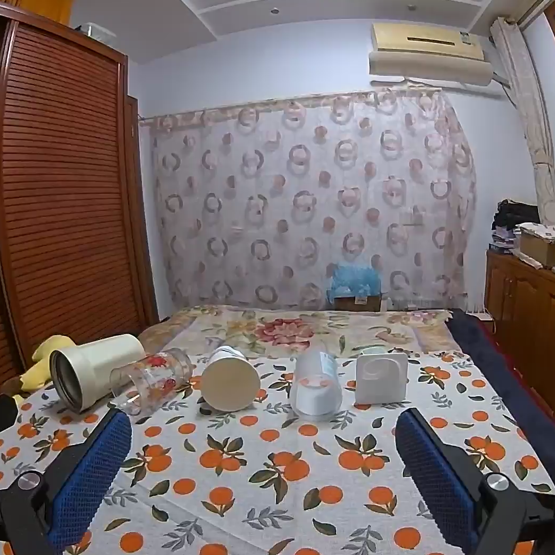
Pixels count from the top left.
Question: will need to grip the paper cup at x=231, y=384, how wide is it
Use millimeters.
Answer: 69 mm

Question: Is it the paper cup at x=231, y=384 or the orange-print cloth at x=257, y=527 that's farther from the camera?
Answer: The paper cup

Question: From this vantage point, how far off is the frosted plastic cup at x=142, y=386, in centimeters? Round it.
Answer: 37 cm

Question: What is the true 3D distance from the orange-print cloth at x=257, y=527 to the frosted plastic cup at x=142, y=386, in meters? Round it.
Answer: 0.22 m

